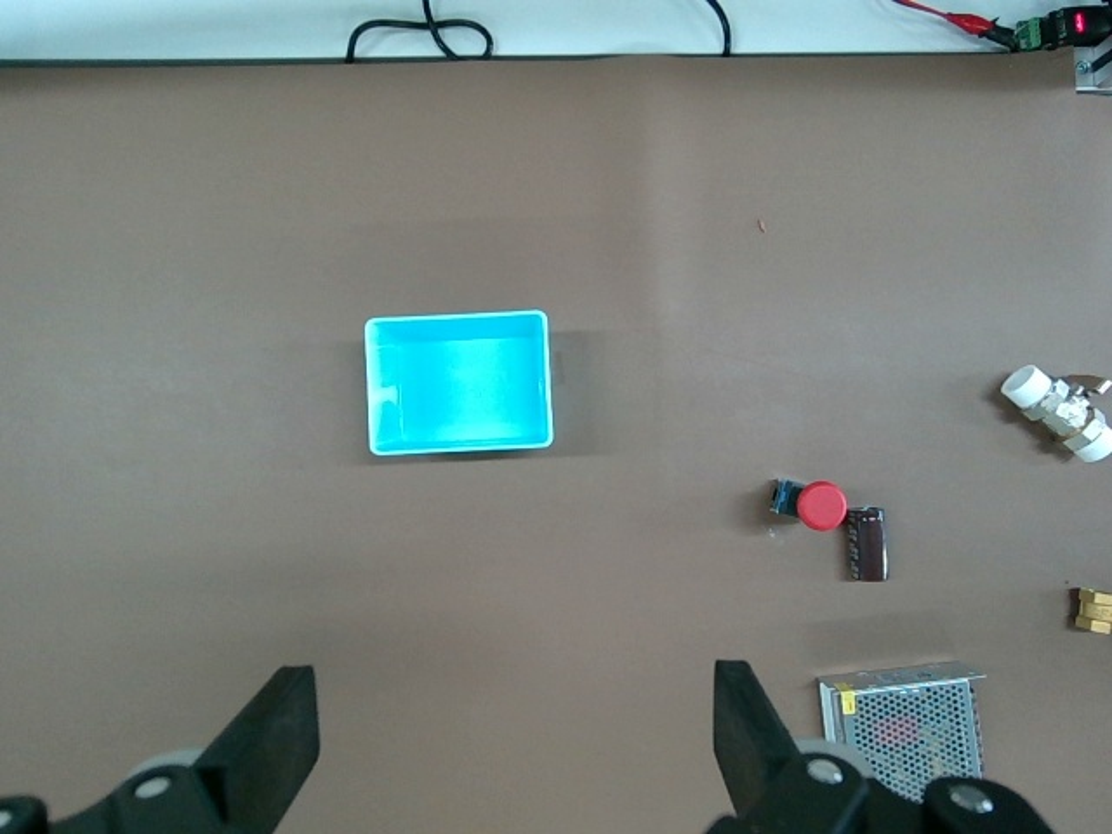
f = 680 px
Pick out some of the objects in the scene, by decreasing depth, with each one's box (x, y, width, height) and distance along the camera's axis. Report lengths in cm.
blue plastic tray: [365, 311, 189, 144], 59.6 cm
black capacitor: [844, 507, 44, 75], 57.6 cm
metal power supply: [818, 662, 165, 139], 56.3 cm
metal valve fitting: [1001, 365, 111, 97], 56.0 cm
red push button: [798, 481, 50, 51], 51.7 cm

